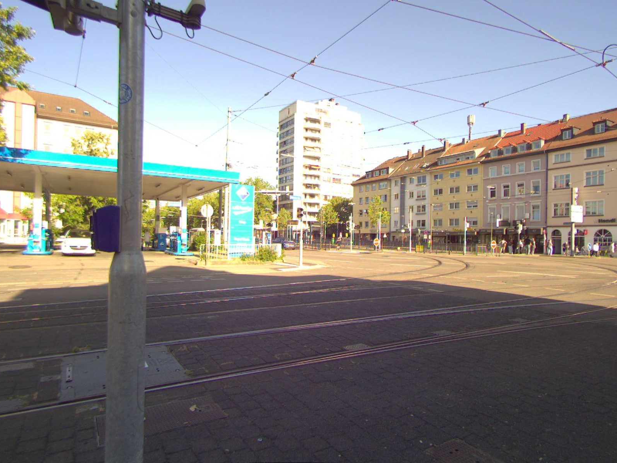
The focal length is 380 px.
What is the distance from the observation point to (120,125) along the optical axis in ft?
5.08

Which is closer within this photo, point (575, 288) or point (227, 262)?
point (575, 288)

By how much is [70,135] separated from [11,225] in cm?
1326

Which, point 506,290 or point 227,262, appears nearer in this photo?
point 506,290

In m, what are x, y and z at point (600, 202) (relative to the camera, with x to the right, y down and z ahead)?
(37.68, -3.61, 50.61)

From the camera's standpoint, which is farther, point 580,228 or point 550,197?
point 550,197

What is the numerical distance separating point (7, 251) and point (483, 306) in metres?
22.9

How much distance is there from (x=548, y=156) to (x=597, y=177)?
22.1 ft

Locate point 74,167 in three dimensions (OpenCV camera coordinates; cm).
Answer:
(-1288, -338, 2040)

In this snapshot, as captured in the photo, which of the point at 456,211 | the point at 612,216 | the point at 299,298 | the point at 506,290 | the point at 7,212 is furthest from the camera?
the point at 456,211

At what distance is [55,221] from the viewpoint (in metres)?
53.1

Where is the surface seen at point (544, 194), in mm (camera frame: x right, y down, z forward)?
(34013, -5123, 56319)

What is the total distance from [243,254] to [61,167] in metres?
11.5

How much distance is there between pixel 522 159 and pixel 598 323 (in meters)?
60.6

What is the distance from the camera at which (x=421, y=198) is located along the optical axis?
75.0 meters

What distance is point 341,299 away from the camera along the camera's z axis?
8.10m

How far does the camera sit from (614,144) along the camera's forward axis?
49.6m

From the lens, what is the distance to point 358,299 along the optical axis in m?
8.11

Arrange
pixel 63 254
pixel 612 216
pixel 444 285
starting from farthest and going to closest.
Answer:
pixel 612 216
pixel 63 254
pixel 444 285

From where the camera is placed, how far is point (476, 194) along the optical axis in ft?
214

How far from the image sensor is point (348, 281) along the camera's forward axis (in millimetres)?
11494

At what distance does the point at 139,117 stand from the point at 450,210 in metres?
72.8

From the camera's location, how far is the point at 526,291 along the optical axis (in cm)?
1012
